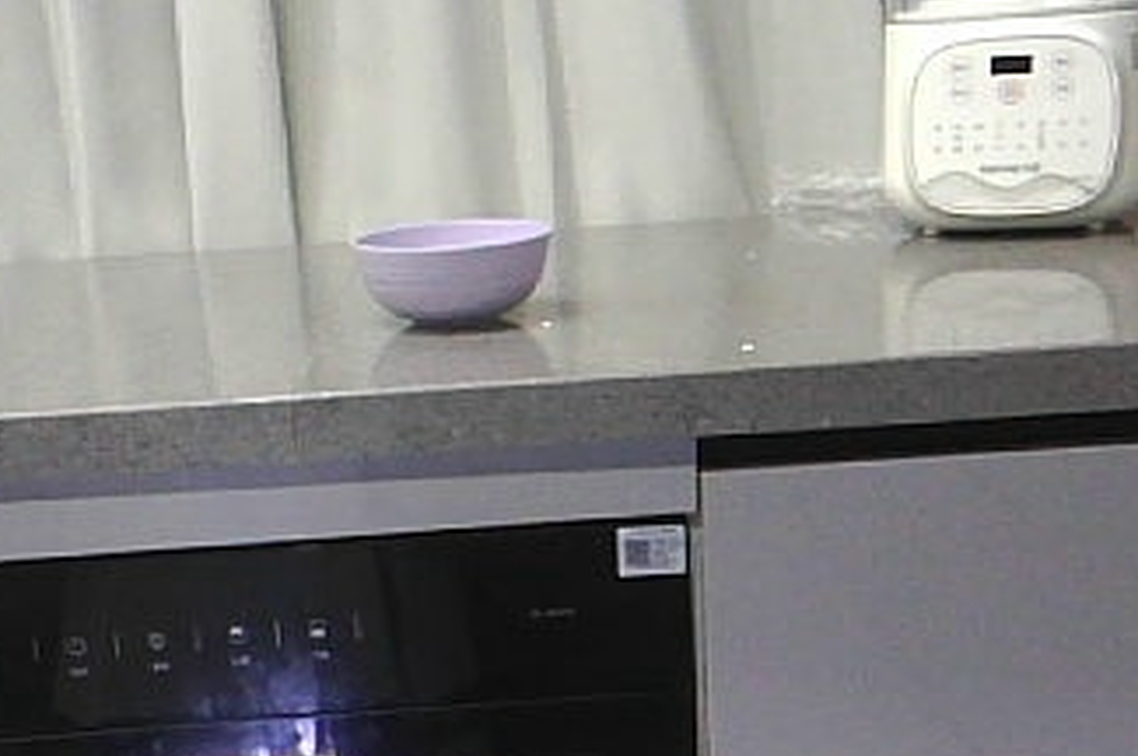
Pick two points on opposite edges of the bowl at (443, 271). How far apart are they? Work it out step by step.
Actual span ≈ 11.4 cm
Endpoints: (362, 271), (540, 271)
Span in the image = 540 − 362 = 178 px
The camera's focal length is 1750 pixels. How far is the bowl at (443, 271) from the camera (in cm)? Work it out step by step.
Distance from the camera = focal length × actual span ÷ span in the image = 1750 × 11.4 ÷ 178 = 112.1 cm
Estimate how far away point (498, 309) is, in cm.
112.6
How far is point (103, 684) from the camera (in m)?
1.03
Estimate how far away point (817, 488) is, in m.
1.00
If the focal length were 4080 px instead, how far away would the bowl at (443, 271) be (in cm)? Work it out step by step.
Distance from the camera = focal length × actual span ÷ span in the image = 4080 × 11.4 ÷ 178 = 261.3 cm
